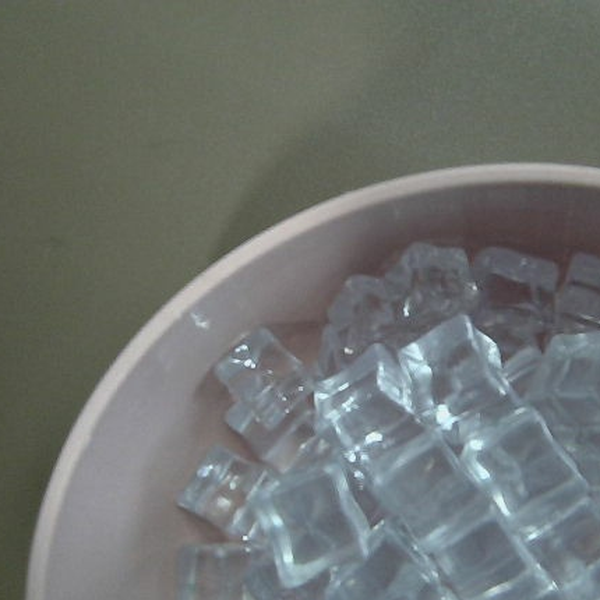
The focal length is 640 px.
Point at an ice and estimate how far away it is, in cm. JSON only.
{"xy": [311, 519], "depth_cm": 16.7}
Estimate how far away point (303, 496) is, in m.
0.17
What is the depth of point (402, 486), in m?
0.17
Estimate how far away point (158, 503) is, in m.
0.18
